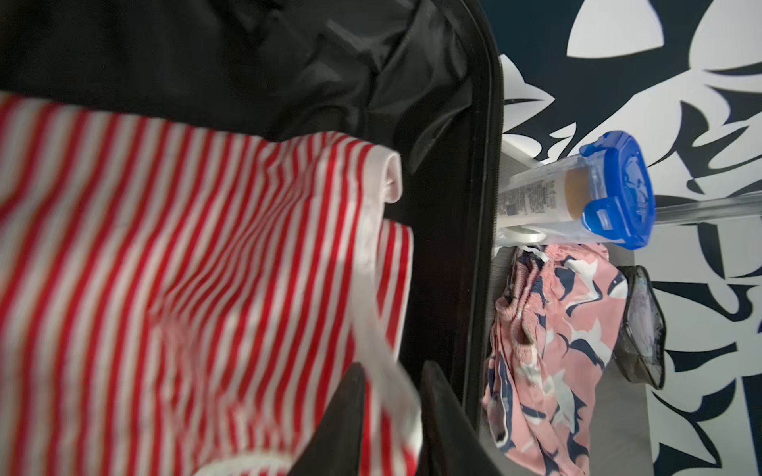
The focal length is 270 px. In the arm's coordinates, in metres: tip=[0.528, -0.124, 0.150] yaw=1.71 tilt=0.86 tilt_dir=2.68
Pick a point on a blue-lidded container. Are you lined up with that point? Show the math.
Blue-lidded container: pixel (583, 199)
Going straight down, the gripper lands at: (386, 383)
Gap right in the picture ~ 0.189 m
Gap up in the picture ~ 0.096 m
Picture right, in the arm's axes = (cos(yaw), sin(yaw)) = (cos(1.71), sin(1.71)) = (-0.139, 0.990)
Picture up, in the arm's axes = (-sin(yaw), cos(yaw)) = (-0.990, -0.139)
Move = gap right * picture right + gap up * picture up = 0.189 * (-0.139, 0.990) + 0.096 * (-0.990, -0.139) = (-0.121, 0.174) m
New position = tip + move = (0.528, -0.124) + (-0.121, 0.174) = (0.407, 0.050) m
Length of the move = sqrt((-0.121)**2 + 0.174**2) = 0.212 m
Lined up (within 0.02 m)? 0.212 >= 0.02, so no
